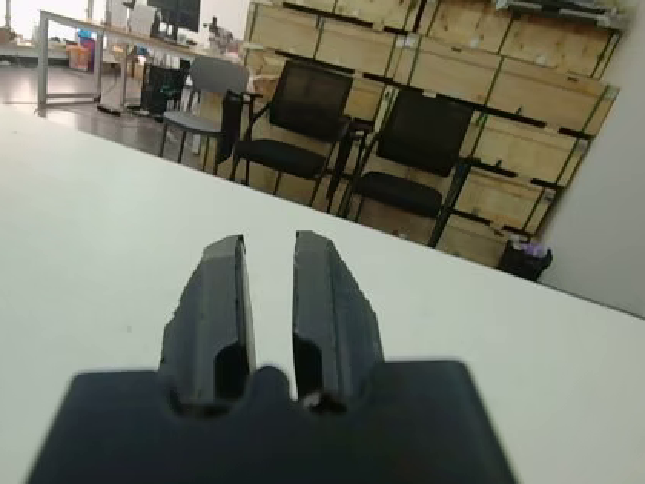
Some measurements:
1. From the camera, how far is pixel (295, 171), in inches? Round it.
101 inches or so.
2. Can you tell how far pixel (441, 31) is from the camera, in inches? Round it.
About 119 inches from the camera.
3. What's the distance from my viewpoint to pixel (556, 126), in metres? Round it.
About 2.78 metres from the camera.
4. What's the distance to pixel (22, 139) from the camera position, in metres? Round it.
0.60 metres, roughly.
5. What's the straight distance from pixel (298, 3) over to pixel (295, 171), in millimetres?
It comes to 1409 millimetres.
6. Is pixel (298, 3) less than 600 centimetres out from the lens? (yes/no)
Yes
